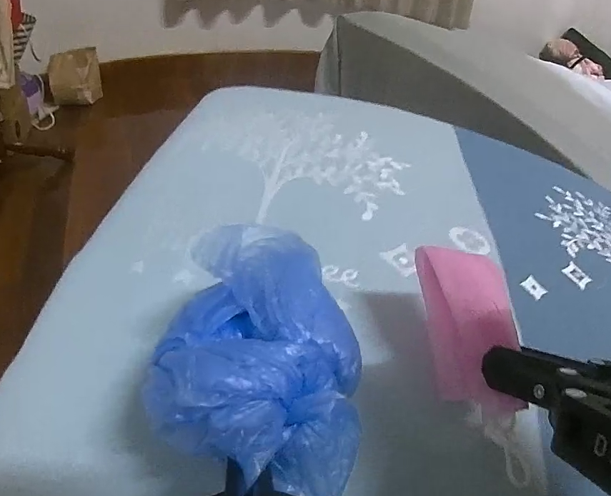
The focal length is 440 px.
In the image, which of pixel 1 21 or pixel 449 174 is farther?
pixel 1 21

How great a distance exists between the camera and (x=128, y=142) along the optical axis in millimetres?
1481

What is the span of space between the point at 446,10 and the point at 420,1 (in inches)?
6.39

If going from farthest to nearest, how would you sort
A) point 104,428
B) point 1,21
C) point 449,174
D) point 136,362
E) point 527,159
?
point 1,21
point 527,159
point 449,174
point 136,362
point 104,428

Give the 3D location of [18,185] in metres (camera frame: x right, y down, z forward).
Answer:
(-0.903, -0.252, 1.197)

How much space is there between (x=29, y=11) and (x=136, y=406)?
205.6 centimetres

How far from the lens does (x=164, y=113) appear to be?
1.699 metres

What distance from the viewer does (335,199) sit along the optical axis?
1.054 ft

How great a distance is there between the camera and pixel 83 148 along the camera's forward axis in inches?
56.00

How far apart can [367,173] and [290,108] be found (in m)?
0.140

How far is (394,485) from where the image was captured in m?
0.162

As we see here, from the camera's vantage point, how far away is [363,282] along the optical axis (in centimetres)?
25.6

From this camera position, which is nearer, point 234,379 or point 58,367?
point 234,379

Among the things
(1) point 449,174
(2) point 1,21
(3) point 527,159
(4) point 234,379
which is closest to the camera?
(4) point 234,379

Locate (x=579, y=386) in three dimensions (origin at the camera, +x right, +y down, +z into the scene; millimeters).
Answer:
(98, 41, 126)

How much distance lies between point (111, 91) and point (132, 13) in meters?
0.401

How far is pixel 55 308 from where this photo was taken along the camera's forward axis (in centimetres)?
20.6

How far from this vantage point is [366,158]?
380 millimetres

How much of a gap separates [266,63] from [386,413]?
2118mm

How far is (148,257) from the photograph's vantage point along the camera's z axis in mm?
245

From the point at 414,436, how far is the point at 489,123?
38.53 inches

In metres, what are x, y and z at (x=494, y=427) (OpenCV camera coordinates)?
(0.098, 0.083, 0.192)

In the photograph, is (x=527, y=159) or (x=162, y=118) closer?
(x=527, y=159)
